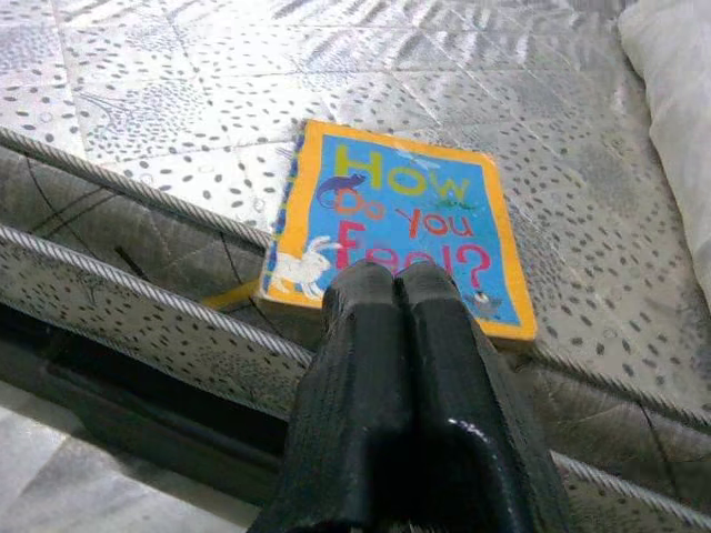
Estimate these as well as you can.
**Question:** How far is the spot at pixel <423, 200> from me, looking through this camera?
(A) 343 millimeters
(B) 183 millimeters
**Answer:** (A) 343 millimeters

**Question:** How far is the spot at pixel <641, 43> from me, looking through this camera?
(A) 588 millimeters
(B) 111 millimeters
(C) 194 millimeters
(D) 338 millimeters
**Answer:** (A) 588 millimeters

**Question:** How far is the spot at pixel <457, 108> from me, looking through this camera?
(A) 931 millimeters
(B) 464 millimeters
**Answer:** (B) 464 millimeters

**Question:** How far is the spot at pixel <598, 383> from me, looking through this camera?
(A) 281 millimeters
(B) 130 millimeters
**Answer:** (A) 281 millimeters

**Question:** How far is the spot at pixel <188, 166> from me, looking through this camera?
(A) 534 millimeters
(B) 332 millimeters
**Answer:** (B) 332 millimeters

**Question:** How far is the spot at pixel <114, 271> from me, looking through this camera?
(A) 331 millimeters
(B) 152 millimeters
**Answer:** (A) 331 millimeters

